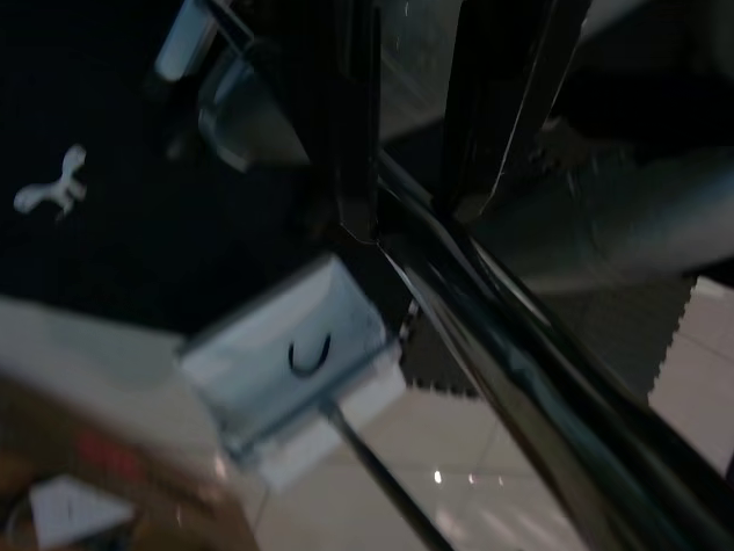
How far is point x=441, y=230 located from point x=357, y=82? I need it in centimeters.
3.5cm
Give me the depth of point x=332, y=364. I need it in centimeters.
60.1cm
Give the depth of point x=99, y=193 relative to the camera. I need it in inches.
23.1in
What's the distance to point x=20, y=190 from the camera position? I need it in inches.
21.4in
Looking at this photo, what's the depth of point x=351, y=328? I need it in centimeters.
62.8cm
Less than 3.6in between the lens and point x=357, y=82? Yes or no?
yes
